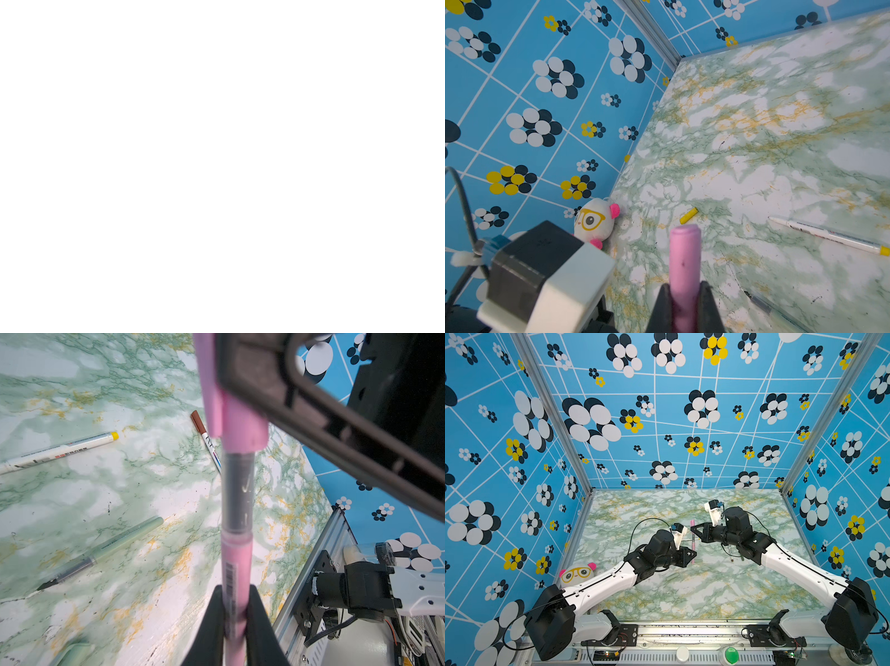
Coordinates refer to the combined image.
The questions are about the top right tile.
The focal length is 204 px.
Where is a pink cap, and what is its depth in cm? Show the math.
Position in the image: (685, 253)
Edge pixels: (670, 292), (698, 292)
Apparent size = 698 - 670 = 28 px
True size ≈ 1.1 cm
Depth = focal length × true size / apparent size = 204 × 1.1 / 28 = 8.0 cm
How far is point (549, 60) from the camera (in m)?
0.512
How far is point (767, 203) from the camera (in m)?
0.319
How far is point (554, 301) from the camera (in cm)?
8.4
